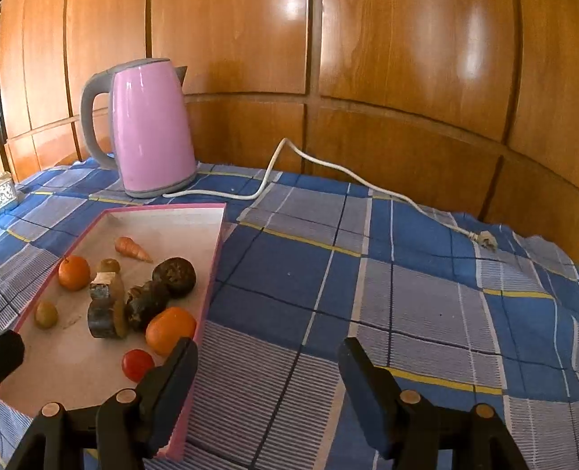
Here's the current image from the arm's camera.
Q1. How far from the camera would you say the spot at column 101, row 309 is (millimeters)? Format: JSON
A1. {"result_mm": 175}

Q2. So which is further, the spot at column 465, row 96 or the spot at column 224, row 455? Format: JSON
A2. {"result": "spot at column 465, row 96"}

Q3. What's the z-distance of the spot at column 187, row 127 from the camera (millimeters)? Format: JSON
A3. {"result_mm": 431}

Q4. Estimate the distance from the camera to the spot at column 188, row 298. Report lengths in millimeters. Format: JSON
A4. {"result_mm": 239}

Q5. Quick one: depth of the spot at column 313, row 299 (millimeters)? Format: JSON
A5. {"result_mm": 263}

Q6. The spot at column 101, row 309 to the spot at column 187, row 127, how far (millimeters)? Format: JSON
A6. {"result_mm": 357}

